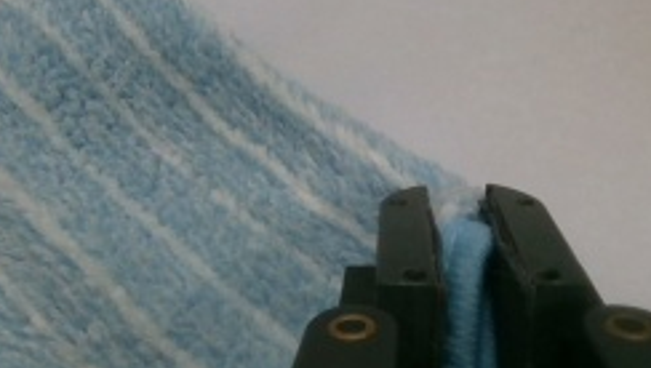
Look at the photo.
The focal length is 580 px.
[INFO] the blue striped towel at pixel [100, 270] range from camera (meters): 0.10
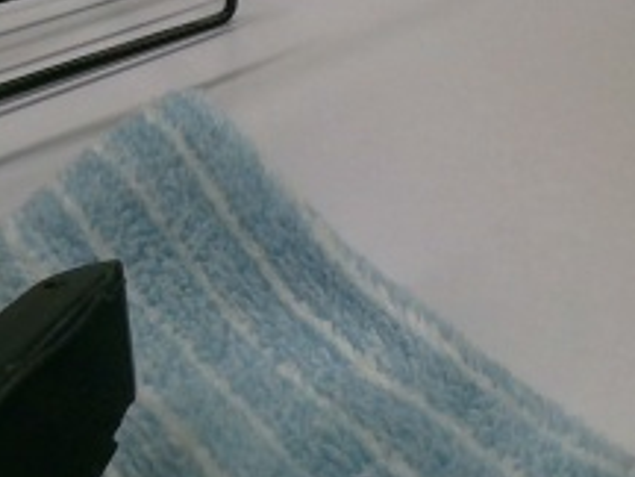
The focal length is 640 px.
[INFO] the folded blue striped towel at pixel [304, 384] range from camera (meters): 0.14
